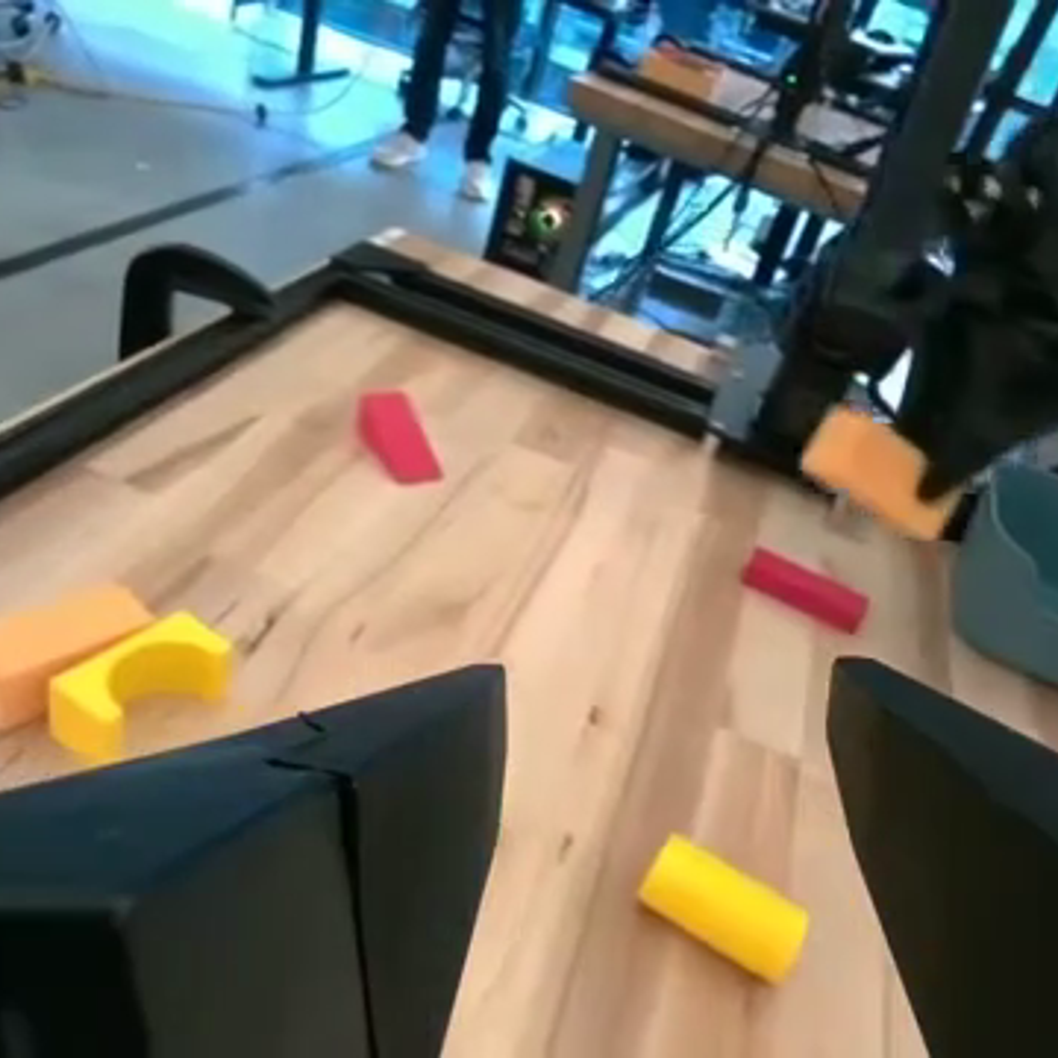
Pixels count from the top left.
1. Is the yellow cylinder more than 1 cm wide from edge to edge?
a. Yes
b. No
a
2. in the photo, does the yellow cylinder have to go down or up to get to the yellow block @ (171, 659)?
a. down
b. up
b
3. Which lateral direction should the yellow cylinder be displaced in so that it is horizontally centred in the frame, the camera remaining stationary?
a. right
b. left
b
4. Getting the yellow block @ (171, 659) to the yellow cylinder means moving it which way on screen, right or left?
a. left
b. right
b
